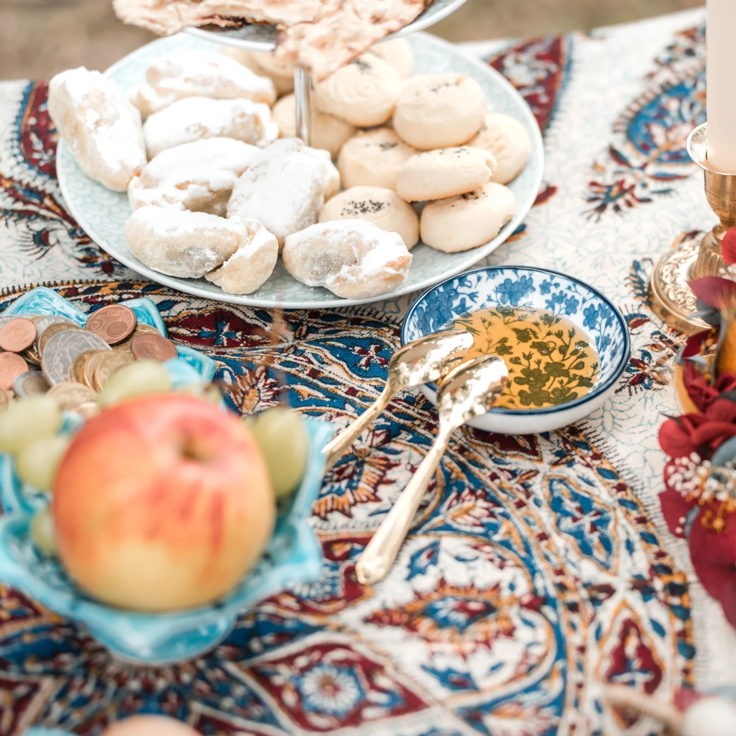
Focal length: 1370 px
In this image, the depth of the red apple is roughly 511 mm.
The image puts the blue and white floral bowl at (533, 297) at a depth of 723 mm.
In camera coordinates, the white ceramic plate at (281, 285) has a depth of 748 mm.
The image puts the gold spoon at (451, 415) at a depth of 657 mm.
